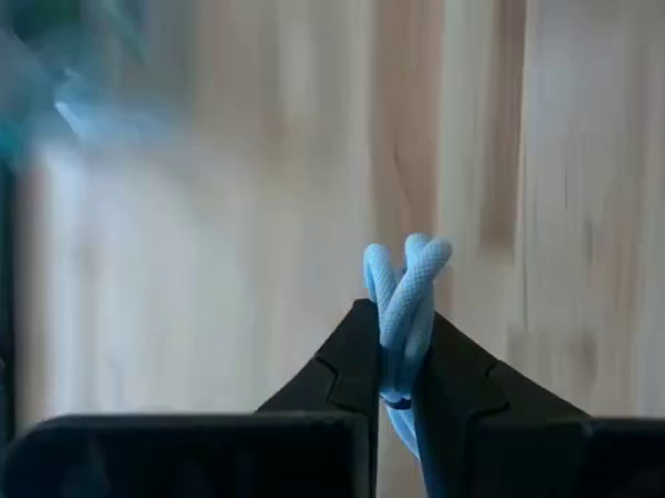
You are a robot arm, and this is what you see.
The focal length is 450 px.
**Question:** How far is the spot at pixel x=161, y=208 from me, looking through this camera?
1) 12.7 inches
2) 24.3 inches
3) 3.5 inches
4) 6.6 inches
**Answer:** 1) 12.7 inches

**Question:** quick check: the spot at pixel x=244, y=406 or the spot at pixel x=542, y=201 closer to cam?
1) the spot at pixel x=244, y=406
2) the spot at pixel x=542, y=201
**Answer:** 2) the spot at pixel x=542, y=201

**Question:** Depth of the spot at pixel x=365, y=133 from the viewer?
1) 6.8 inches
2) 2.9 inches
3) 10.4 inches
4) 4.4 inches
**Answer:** 3) 10.4 inches

